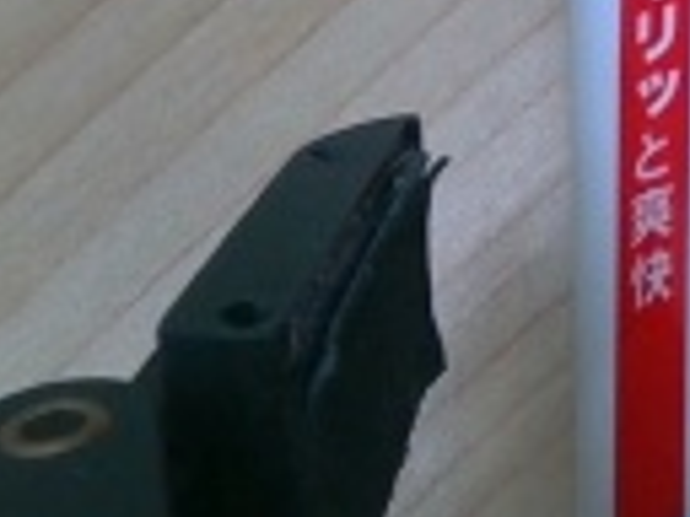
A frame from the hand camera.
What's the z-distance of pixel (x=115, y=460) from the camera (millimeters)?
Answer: approx. 69 millimeters
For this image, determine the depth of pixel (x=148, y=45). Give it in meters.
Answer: approx. 0.146 meters
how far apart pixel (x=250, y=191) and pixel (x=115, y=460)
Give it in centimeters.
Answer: approx. 7.4 centimeters
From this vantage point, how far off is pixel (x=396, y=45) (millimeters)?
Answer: approx. 139 millimeters
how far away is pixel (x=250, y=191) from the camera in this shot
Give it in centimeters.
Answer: approx. 14.1 centimeters
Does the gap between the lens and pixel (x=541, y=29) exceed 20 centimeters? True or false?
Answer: false
